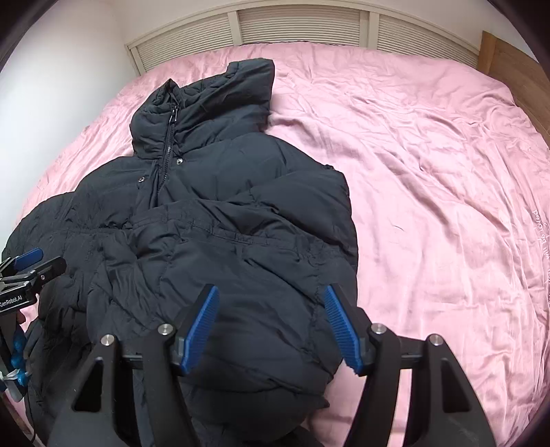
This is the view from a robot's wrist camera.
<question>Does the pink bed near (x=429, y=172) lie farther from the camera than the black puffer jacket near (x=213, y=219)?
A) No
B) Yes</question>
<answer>B</answer>
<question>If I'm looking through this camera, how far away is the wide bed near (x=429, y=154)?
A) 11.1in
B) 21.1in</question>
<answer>A</answer>
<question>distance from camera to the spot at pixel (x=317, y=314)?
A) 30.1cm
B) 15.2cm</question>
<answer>B</answer>
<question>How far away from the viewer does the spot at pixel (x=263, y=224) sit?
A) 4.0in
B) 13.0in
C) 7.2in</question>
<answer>C</answer>
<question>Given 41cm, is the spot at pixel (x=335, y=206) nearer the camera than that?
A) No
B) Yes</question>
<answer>B</answer>
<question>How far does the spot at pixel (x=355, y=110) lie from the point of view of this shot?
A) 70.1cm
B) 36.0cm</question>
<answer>B</answer>
